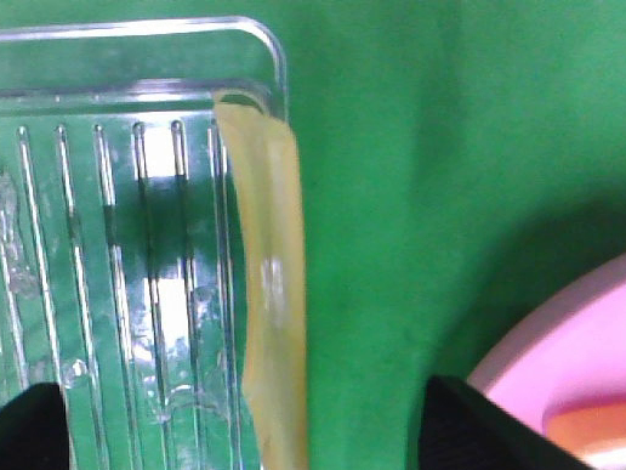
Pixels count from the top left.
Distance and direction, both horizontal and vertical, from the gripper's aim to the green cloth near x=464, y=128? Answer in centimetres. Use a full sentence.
Lining up the fingers on the green cloth near x=464, y=128 means moving them 6.2 cm right and 4.9 cm up.
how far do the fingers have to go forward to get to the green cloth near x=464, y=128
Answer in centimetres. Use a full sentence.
Projected onto the approach axis, the distance from the fingertips to the green cloth near x=464, y=128 comes to 6.6 cm.
